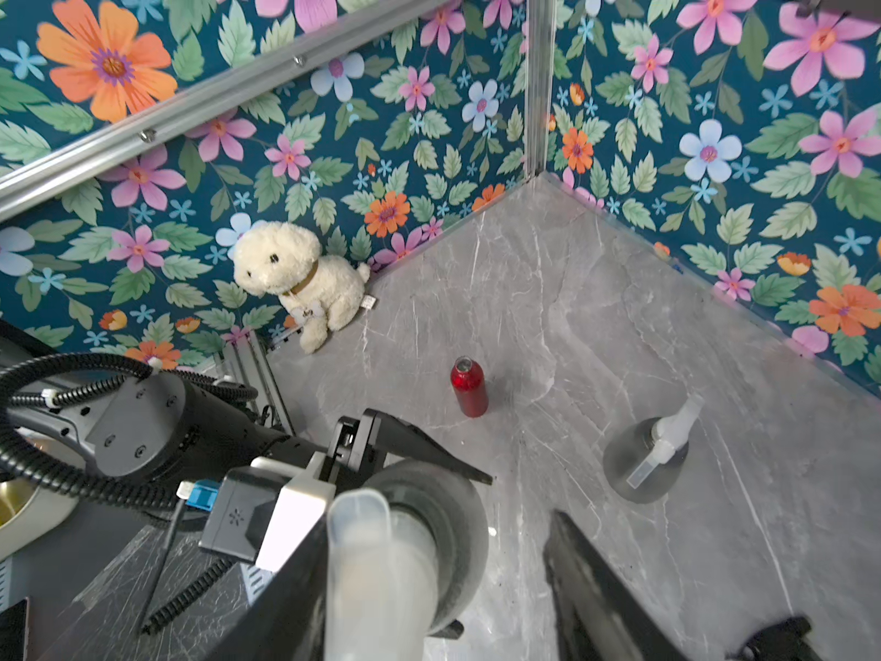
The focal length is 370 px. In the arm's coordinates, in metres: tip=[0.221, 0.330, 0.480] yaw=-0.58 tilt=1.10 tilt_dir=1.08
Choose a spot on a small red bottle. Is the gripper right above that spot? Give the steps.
Small red bottle: pixel (467, 376)
Going straight down, the gripper lands at: (496, 599)
Error right in the picture ≈ -0.013 m
Error up in the picture ≈ 0.231 m
Picture right, in the arm's axes = (cos(yaw), sin(yaw)) = (cos(-0.58), sin(-0.58)) = (0.836, -0.548)
Picture up, in the arm's axes = (-sin(yaw), cos(yaw)) = (0.548, 0.836)
Move = error right × picture right + error up × picture up = -0.013 × (0.836, -0.548) + 0.231 × (0.548, 0.836) = (0.116, 0.200) m
Goal = tip + move = (0.221, 0.330) + (0.116, 0.200) = (0.337, 0.530) m
Length of the move = √(0.116² + 0.200²) = 0.231 m
Lined up (within 0.02 m)? 0.231 ≥ 0.02, so no
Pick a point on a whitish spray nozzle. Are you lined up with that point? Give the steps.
Whitish spray nozzle: pixel (673, 426)
Going straight down, the gripper lands at: (496, 599)
Error right in the picture ≈ 0.188 m
Error up in the picture ≈ 0.125 m
Picture right, in the arm's axes = (cos(yaw), sin(yaw)) = (cos(-0.58), sin(-0.58)) = (0.836, -0.548)
Picture up, in the arm's axes = (-sin(yaw), cos(yaw)) = (0.548, 0.836)
Move = error right × picture right + error up × picture up = 0.188 × (0.836, -0.548) + 0.125 × (0.548, 0.836) = (0.226, 0.001) m
Goal = tip + move = (0.221, 0.330) + (0.226, 0.001) = (0.447, 0.331) m
Length of the move = √(0.226² + 0.001²) = 0.226 m
Lined up (within 0.02 m)? 0.226 ≥ 0.02, so no
